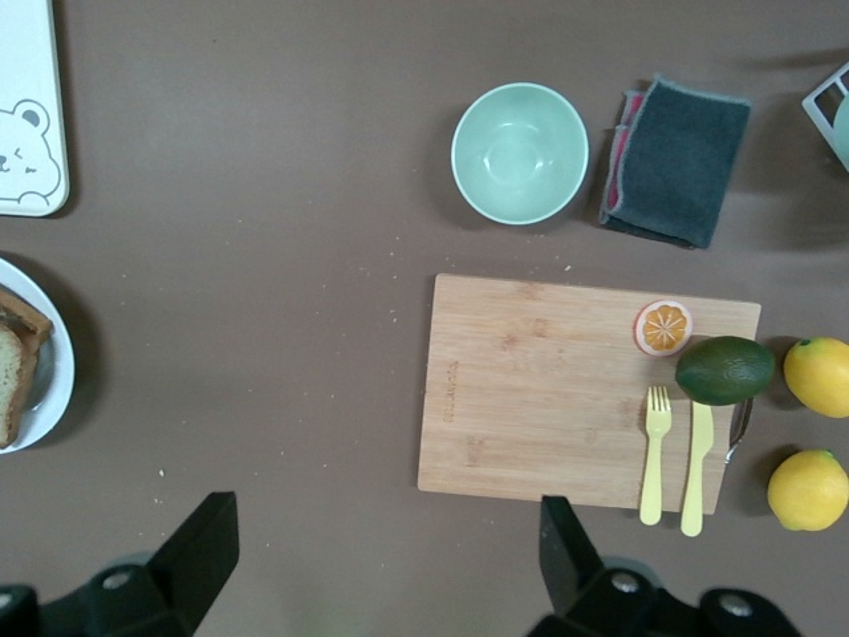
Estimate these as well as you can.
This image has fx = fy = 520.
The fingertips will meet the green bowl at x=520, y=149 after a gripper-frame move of 10.2 cm right, 18.3 cm up and 34.4 cm forward.
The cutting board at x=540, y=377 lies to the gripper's right.
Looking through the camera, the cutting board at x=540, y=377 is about 53.0 cm away.
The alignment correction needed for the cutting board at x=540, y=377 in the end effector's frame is 13.0 cm right and 4.1 cm down.
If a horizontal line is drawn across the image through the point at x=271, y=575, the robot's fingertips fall above it.
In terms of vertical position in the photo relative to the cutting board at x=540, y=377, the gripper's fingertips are further down.
